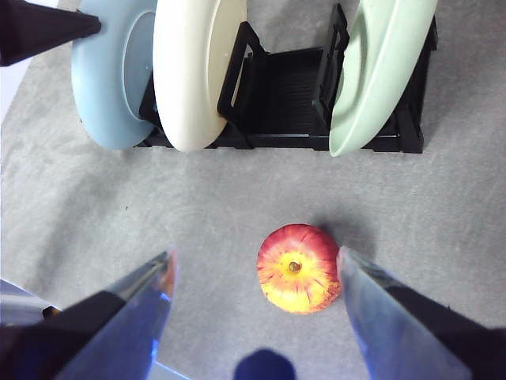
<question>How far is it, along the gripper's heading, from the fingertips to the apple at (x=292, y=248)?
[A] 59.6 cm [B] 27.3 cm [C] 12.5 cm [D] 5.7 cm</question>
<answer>C</answer>
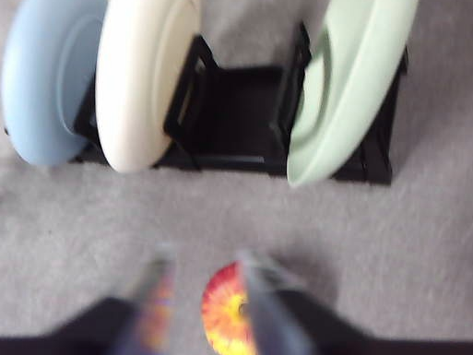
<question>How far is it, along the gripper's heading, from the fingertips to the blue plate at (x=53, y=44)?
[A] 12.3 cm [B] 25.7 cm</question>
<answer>B</answer>
